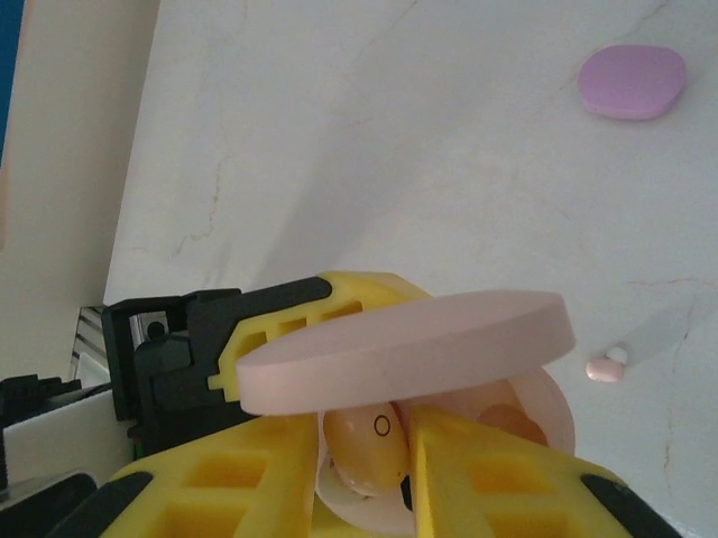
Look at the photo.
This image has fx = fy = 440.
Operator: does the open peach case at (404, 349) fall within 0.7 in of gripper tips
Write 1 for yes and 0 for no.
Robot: 0
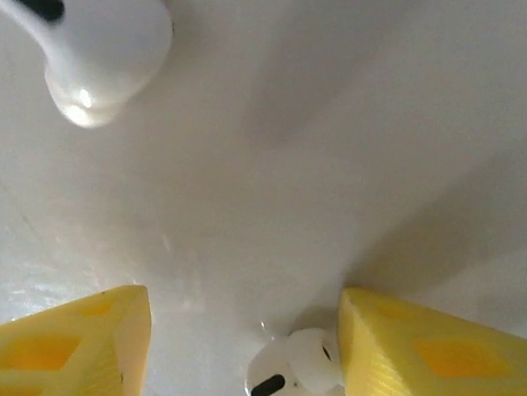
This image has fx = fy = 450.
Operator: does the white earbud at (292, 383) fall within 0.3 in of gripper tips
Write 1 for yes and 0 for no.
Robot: 0
